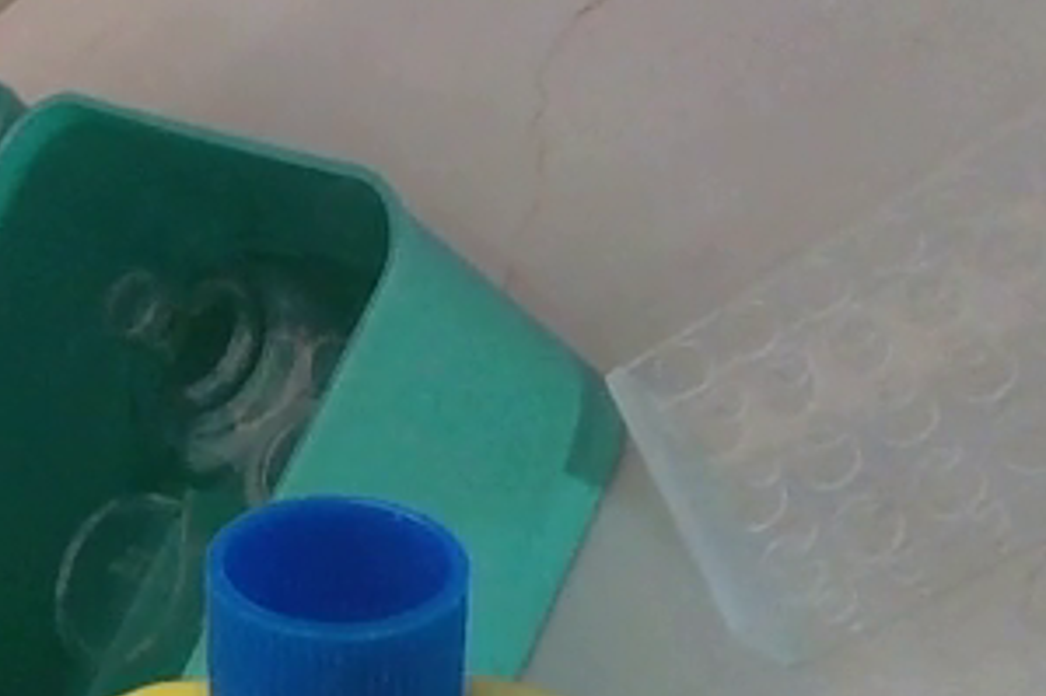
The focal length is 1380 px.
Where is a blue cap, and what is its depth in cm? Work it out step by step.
Position in the image: (337, 592)
Endpoints: (208, 641), (463, 641)
Size in pixels = 463 - 208 = 255 px
Physical size ≈ 1.5 cm
Depth = focal length * physical size / size in pixels = 1380 * 1.5 / 255 = 8.1 cm
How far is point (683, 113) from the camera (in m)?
0.41
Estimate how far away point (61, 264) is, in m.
0.40
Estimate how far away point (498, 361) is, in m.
0.32
